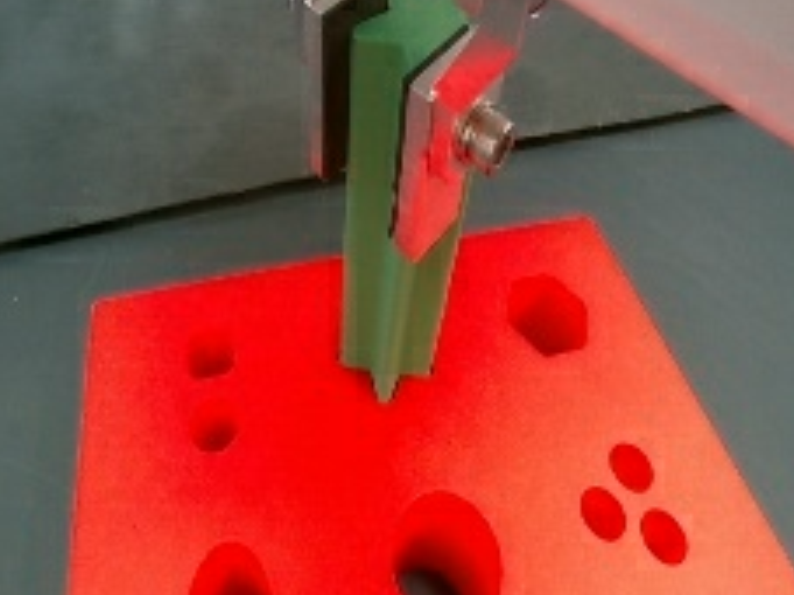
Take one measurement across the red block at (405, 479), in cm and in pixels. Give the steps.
Physical span ≈ 23.0 cm
Edge pixels: (82, 479), (739, 479)
Apparent span = 739 - 82 = 657 px
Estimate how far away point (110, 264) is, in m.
0.30
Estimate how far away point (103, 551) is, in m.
0.17
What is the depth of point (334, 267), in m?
0.24
